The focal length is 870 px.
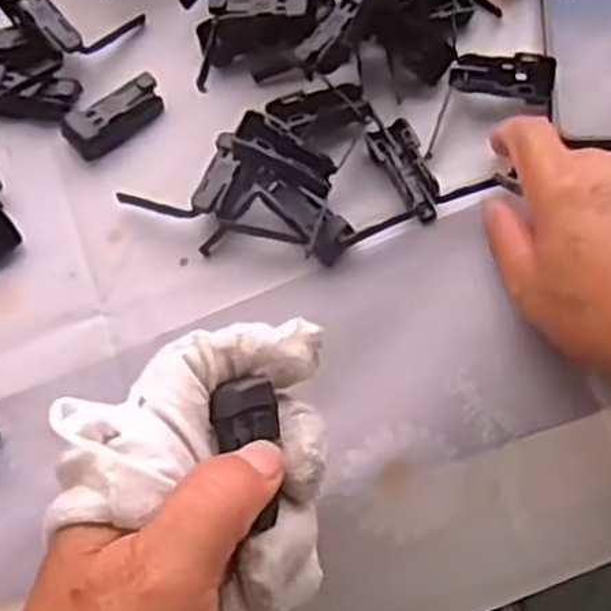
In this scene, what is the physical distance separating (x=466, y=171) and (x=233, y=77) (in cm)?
12.7

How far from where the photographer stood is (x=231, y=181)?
1.308ft

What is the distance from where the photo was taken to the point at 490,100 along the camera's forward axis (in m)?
0.412

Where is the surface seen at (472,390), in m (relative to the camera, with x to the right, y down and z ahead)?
(0.071, 0.036, 0.358)

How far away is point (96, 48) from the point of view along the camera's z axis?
444 millimetres

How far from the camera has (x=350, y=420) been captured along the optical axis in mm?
362

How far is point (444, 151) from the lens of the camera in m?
0.400

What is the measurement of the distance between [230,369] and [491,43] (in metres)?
0.237

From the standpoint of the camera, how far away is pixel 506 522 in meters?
0.354

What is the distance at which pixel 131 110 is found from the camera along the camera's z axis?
425 mm

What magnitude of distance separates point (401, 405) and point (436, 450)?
24mm

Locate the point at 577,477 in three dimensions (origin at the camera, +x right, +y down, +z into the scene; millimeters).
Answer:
(115, 73, 354)

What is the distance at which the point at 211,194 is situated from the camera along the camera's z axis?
0.395m

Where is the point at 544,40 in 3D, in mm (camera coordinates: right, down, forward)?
(117, -128, 418)

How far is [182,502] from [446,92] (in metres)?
0.252

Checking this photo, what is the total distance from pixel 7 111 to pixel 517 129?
0.790ft

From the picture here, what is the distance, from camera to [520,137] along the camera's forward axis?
35.2 centimetres
